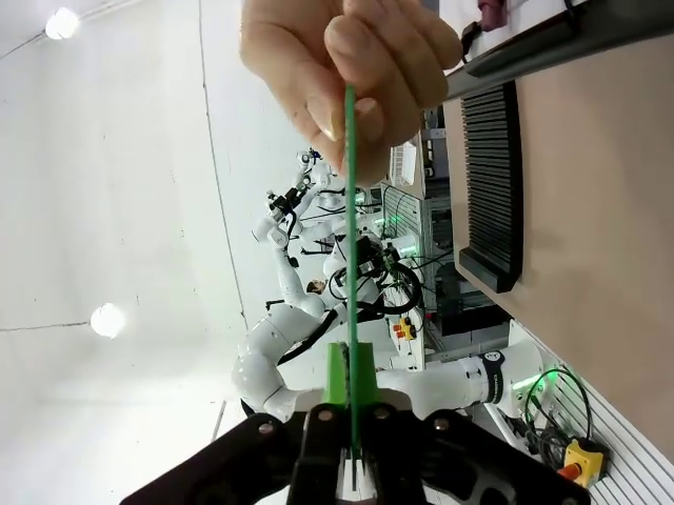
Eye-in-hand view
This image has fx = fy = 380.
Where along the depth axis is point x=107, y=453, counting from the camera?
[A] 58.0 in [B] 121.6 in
[B]
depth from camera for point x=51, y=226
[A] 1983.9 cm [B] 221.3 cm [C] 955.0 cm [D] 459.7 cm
[D]
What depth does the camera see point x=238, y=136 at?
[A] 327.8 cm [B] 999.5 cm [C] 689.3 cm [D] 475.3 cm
[D]
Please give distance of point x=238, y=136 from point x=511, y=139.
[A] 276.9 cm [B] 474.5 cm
[B]
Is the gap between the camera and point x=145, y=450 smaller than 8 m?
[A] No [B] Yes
[B]
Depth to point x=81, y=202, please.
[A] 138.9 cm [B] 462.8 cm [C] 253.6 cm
[B]
